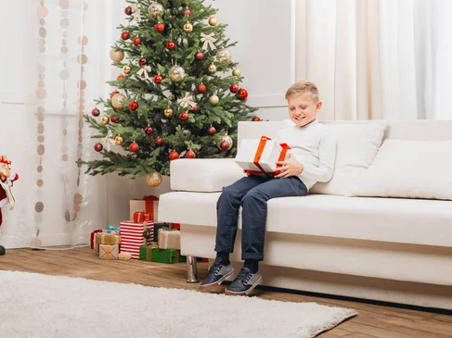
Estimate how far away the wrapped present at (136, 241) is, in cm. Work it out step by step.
Edge pixels: (136, 222), (136, 259)
True span ~ 21.8 cm
Span in the image = 259 - 222 = 37 px
Focal length ~ 690 px
Distance from the camera = focal length * true span / span in the image = 690 * 21.8 / 37 = 406.5 cm
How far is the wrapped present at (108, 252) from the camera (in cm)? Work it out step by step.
Edge pixels: (98, 252), (118, 252)
True span ~ 11.9 cm
Span in the image = 118 - 98 = 20 px
Distance from the camera = focal length * true span / span in the image = 690 * 11.9 / 20 = 410.6 cm
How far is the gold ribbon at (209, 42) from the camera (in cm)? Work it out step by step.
Edge pixels: (212, 32), (212, 50)
True span ~ 10.7 cm
Span in the image = 50 - 32 = 18 px
Distance from the camera = focal length * true span / span in the image = 690 * 10.7 / 18 = 410.2 cm
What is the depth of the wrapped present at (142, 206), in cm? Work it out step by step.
Edge pixels: (129, 208), (157, 208)
True span ~ 18.1 cm
Span in the image = 157 - 129 = 28 px
Distance from the camera = focal length * true span / span in the image = 690 * 18.1 / 28 = 446.0 cm
